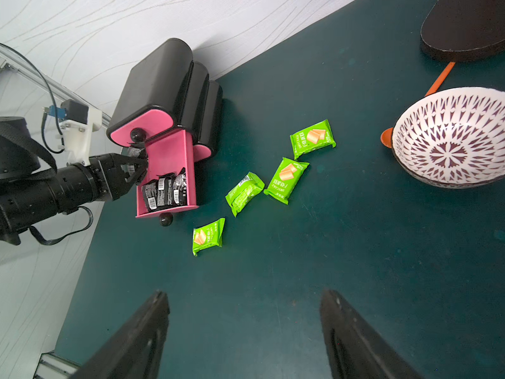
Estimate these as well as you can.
Operator: Fingertips: closer than 20 cm to the black packets seen at column 163, row 193?
[A] Yes [B] No
Robot: [B]
